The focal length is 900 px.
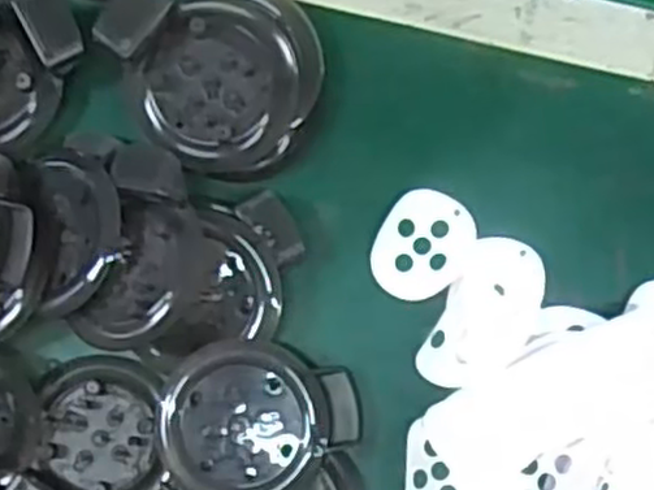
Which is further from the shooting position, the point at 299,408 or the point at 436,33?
the point at 436,33

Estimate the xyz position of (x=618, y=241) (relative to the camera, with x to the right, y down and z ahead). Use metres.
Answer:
(0.163, -0.002, 0.505)

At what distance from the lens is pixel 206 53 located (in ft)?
1.65

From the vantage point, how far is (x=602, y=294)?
0.50 meters

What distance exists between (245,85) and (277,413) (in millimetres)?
176

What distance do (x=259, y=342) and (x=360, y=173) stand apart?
11.3 cm

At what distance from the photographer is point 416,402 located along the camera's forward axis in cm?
49.0

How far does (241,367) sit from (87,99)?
7.07 inches

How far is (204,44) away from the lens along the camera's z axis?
1.648 feet

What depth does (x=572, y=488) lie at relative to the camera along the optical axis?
18.56 inches

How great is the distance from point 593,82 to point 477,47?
6.8 centimetres

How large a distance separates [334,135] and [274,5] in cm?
7.5

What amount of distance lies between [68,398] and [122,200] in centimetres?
11.3

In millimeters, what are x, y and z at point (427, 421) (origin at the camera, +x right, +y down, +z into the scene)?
(55, 98, 488)

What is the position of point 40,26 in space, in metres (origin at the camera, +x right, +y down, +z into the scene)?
(-0.150, -0.113, 0.508)

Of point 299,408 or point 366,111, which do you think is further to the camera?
point 366,111

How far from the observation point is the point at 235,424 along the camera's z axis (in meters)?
0.47

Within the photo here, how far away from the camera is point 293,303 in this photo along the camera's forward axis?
510 mm

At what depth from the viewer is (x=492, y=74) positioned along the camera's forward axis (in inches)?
20.36

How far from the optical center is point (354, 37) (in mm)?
527
